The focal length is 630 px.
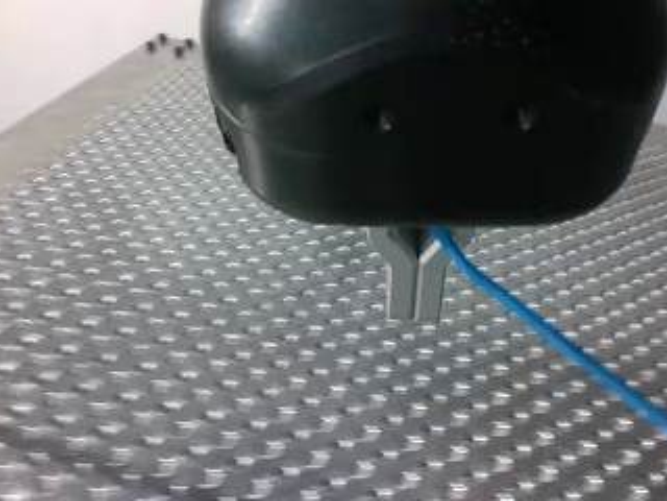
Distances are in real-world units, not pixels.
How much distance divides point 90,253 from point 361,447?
202mm

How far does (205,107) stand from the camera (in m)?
0.57

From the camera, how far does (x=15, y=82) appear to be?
1298 millimetres

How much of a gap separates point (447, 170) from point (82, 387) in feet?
0.85

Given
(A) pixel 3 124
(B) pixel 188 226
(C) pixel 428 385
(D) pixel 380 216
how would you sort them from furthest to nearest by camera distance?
(A) pixel 3 124, (B) pixel 188 226, (C) pixel 428 385, (D) pixel 380 216

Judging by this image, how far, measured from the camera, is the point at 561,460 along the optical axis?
0.942 feet

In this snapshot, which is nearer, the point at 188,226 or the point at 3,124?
the point at 188,226

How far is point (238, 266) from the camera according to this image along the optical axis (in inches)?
15.04

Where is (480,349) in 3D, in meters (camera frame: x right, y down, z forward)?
(0.080, 0.054, 0.340)

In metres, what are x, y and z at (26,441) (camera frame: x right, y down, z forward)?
(-0.129, 0.080, 0.272)

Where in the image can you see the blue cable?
(586, 366)

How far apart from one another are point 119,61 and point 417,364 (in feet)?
1.54

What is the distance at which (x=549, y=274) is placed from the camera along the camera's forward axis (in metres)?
0.41

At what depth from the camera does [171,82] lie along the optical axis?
1.990 feet

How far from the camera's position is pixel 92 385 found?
300mm

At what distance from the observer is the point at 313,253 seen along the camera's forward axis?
39.9 centimetres

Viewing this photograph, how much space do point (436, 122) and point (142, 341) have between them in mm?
274

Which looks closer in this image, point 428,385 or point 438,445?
point 438,445
